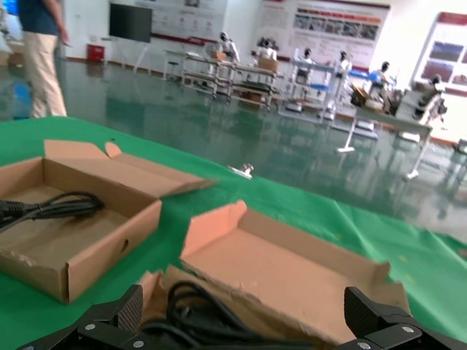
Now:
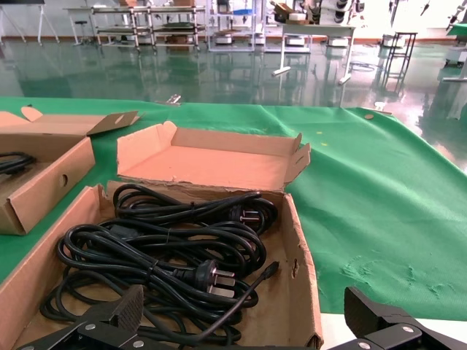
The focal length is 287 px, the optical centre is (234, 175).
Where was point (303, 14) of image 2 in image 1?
[380, 103]
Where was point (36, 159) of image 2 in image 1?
[103, 205]
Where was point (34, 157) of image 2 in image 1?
[103, 202]
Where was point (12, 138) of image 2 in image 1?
[89, 179]
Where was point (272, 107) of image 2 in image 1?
[348, 208]
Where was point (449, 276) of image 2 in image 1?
out of view
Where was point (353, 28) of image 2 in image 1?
[431, 129]
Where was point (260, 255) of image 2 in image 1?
out of view
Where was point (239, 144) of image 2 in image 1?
[312, 250]
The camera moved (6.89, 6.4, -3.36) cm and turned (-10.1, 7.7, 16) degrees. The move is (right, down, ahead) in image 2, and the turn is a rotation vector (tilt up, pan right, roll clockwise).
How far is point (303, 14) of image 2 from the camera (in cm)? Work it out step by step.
Match in image 1: (380, 103)
Lens distortion: small
Corrected for the turn = (380, 103) rotated by (10.1, -7.7, -16) degrees = (311, 18)
Parallax in x = 311 - 303 = 8 px, too small to triangulate
Estimated depth ~ 239.8 cm
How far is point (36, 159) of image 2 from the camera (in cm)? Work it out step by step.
Match in image 1: (103, 205)
Lens distortion: small
Corrected for the turn = (103, 205) rotated by (10.1, -7.7, -16) degrees = (63, 198)
Parallax in y = 198 - 159 = 39 px
Pixels from centre = 198 - 175 = 23 px
Depth = (focal length * move down - pixels from centre * move ahead) / parallax = (287 * 6.4 - 23 * (-3.36)) / 39 = (1836.8 - (-77.28)) / 39 = 1914.08 / 39 = 49.1 cm
